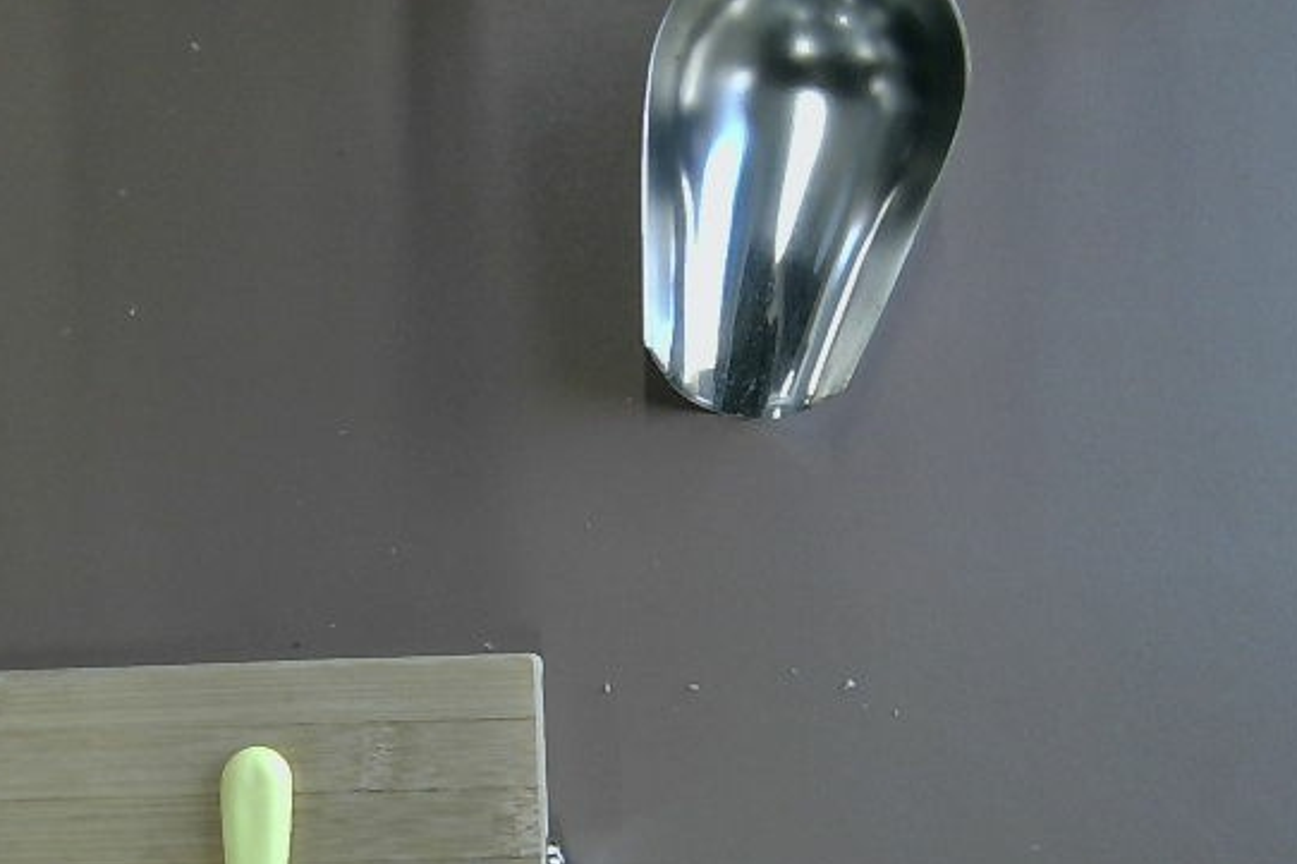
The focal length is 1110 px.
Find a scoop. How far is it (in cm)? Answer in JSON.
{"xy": [800, 113], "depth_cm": 35.2}
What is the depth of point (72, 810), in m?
0.361
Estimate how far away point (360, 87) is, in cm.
38.3
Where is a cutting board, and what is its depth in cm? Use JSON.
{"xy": [34, 834], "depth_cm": 36.1}
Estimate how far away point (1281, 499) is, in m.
0.365
